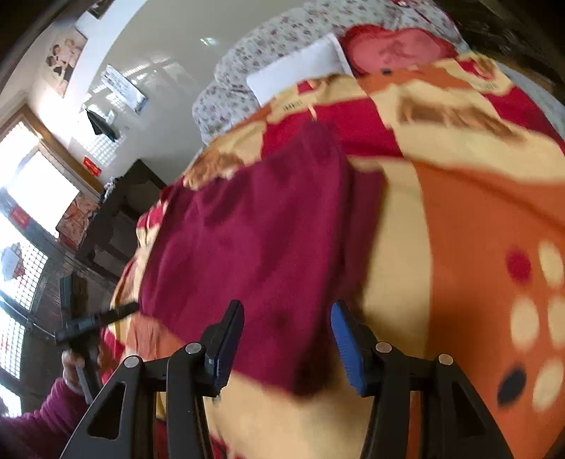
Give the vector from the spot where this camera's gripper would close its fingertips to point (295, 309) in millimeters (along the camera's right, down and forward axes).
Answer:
(8, 11, 41)

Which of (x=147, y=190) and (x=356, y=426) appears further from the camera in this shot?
(x=147, y=190)

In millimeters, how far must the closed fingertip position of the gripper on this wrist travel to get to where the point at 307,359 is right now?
54

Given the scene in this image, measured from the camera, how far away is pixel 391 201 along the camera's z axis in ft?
0.609

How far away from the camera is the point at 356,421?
0.115m

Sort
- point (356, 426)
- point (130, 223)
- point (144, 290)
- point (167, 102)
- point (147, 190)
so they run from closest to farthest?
point (356, 426) → point (144, 290) → point (167, 102) → point (147, 190) → point (130, 223)

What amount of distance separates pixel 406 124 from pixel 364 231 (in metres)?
0.167

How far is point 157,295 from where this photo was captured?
0.277 meters

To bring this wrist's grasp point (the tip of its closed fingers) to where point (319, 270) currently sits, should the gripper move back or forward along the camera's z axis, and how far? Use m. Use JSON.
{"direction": "forward", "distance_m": 0.042}

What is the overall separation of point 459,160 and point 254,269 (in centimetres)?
24.2

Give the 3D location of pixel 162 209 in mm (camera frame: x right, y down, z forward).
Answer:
(-313, -106, 490)

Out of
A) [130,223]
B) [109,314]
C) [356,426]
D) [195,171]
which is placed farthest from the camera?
[130,223]

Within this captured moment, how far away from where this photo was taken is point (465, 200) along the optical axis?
148 millimetres

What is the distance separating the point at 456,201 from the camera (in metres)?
0.152

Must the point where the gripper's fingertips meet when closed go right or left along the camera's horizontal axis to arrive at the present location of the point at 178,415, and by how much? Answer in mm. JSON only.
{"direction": "left", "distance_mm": 30}

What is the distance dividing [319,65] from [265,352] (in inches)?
32.73

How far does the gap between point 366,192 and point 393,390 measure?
16.6 centimetres

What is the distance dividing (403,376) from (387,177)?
0.193 meters

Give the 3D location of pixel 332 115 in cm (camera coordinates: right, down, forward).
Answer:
(9.1, -25.4, 34.7)

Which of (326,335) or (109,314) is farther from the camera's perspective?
(109,314)

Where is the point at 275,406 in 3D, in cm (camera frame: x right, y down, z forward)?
(-0.7, 13.3, 15.1)

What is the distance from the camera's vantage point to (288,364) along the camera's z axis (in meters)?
0.152

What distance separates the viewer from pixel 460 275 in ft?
0.430

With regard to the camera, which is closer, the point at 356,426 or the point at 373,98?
the point at 356,426

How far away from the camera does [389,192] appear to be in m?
0.189

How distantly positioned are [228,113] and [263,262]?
3.039ft

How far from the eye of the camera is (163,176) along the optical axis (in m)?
1.667
